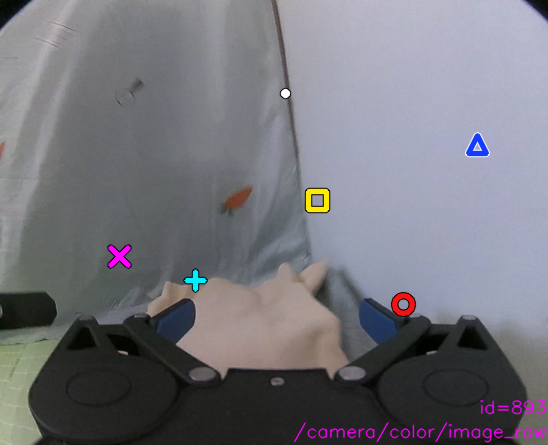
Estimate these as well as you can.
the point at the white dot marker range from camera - 38 centimeters
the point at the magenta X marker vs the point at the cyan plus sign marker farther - The point at the cyan plus sign marker
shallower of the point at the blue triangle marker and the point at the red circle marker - The point at the blue triangle marker
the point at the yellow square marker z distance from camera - 38 centimeters
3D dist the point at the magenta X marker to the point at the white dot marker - 39 centimeters
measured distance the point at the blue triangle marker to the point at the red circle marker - 17 centimeters
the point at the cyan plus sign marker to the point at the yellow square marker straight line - 25 centimeters
